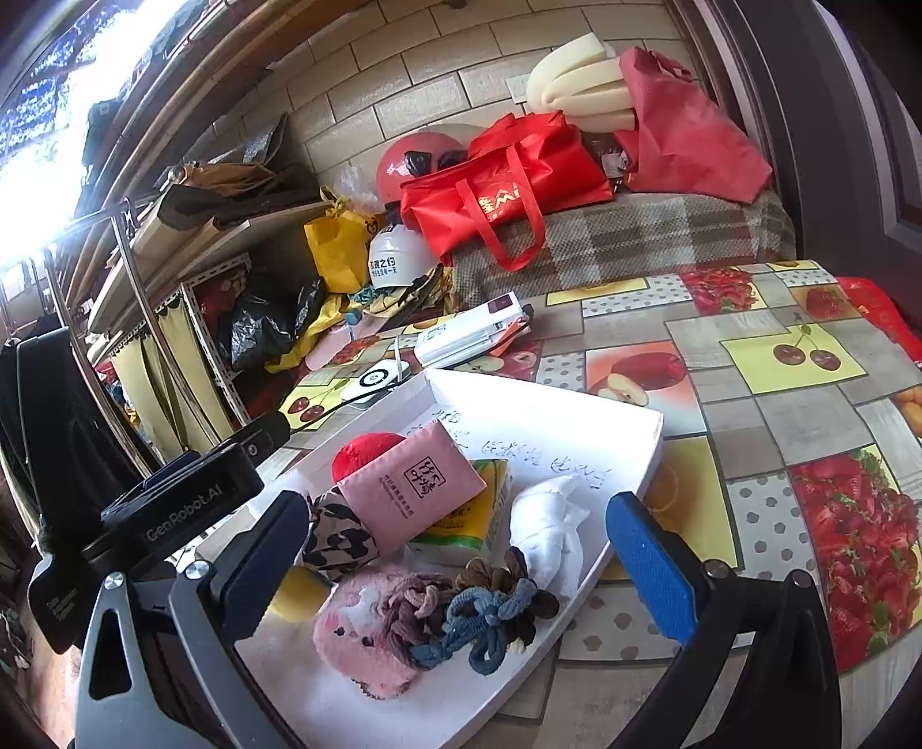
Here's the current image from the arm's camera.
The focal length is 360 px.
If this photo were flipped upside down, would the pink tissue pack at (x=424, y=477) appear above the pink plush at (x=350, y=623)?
no

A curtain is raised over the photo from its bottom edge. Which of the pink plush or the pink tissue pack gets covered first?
the pink plush

